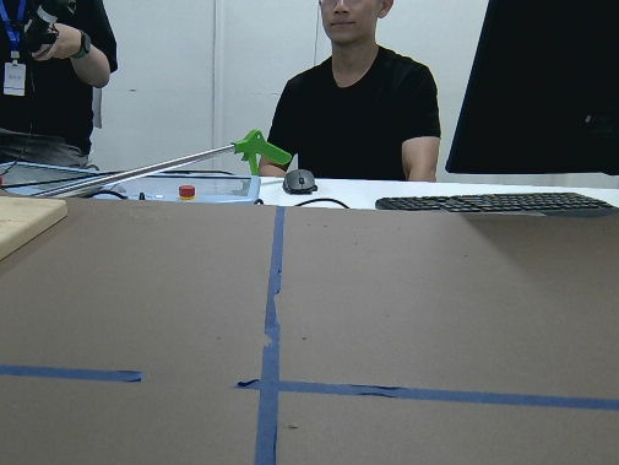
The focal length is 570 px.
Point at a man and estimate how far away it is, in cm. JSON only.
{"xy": [358, 115], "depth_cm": 159.8}
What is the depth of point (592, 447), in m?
0.272
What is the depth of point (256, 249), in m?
0.533
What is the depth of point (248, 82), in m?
2.411
